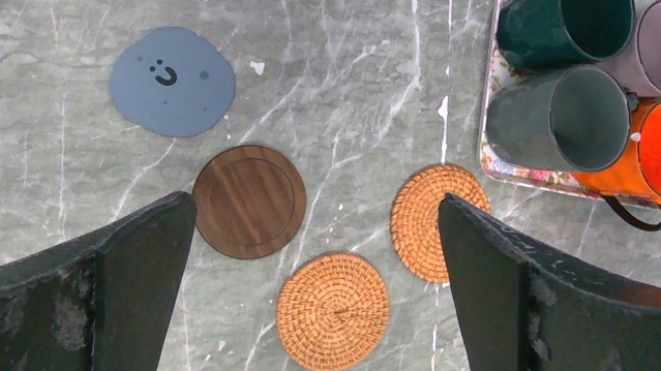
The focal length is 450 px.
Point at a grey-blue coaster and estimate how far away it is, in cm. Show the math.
Location: (173, 76)
Edges: (133, 45), (213, 126)
Span in the image = sqrt((213 - 133)**2 + (126 - 45)**2) = 114 px
True span ~ 8.4 cm
Distance from the camera = focal length * true span / span in the image = 450 * 8.4 / 114 = 33.2 cm
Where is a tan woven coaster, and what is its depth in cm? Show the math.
Location: (331, 312)
Edges: (281, 338), (385, 286)
Span in the image = sqrt((385 - 281)**2 + (338 - 286)**2) = 116 px
True span ~ 9.8 cm
Distance from the camera = focal length * true span / span in the image = 450 * 9.8 / 116 = 38.0 cm
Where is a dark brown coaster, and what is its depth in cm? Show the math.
Location: (249, 190)
Edges: (245, 146), (256, 257)
Span in the image = sqrt((256 - 245)**2 + (257 - 146)**2) = 112 px
True span ~ 8.8 cm
Distance from the camera = focal length * true span / span in the image = 450 * 8.8 / 112 = 35.4 cm
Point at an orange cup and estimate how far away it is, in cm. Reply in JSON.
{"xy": [654, 173], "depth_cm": 42.0}
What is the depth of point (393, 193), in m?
0.401
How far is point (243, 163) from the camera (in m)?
0.353
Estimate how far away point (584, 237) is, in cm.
47.5
